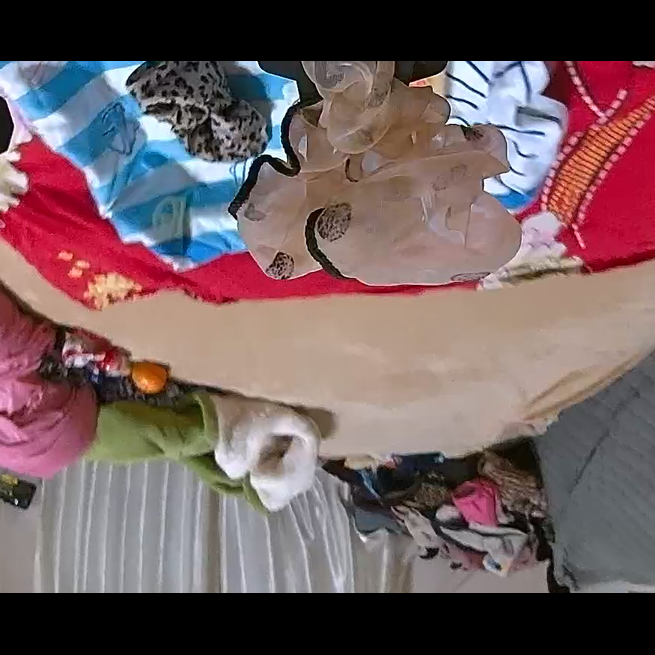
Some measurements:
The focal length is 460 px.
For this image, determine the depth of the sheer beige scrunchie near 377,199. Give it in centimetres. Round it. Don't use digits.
Nine centimetres

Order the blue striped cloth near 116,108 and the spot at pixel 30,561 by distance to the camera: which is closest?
The blue striped cloth near 116,108

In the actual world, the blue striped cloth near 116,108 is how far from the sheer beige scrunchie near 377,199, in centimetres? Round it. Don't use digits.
Twenty-eight centimetres

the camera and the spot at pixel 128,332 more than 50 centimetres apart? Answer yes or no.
Yes

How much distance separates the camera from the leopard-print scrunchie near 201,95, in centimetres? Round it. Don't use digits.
Twenty-four centimetres

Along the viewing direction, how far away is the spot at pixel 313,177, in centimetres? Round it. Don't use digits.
Ten centimetres

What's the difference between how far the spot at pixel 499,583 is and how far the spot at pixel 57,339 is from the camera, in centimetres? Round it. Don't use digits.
One hundred forty-seven centimetres

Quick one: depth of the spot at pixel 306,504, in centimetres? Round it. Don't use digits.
Two hundred thirty-five centimetres

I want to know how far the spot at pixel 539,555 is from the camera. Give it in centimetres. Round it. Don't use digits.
One hundred sixty-four centimetres

